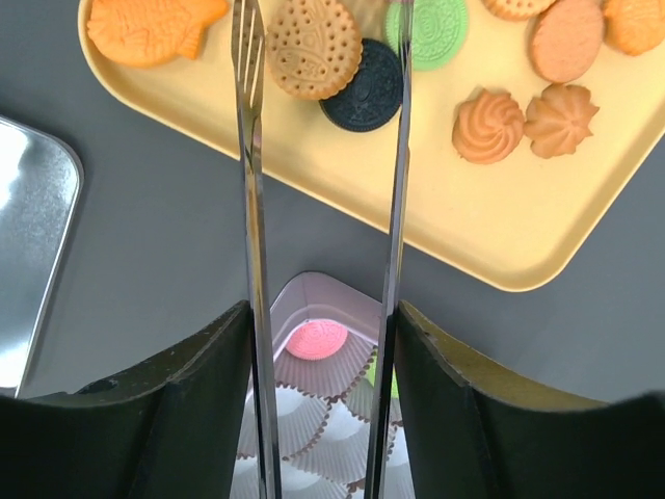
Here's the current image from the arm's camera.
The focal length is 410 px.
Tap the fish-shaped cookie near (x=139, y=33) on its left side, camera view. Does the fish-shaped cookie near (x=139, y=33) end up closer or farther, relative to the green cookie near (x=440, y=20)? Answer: closer
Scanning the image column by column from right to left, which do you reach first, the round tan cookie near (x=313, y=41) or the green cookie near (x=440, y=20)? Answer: the green cookie
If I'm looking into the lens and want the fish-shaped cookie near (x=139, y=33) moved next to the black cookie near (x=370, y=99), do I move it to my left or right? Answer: left
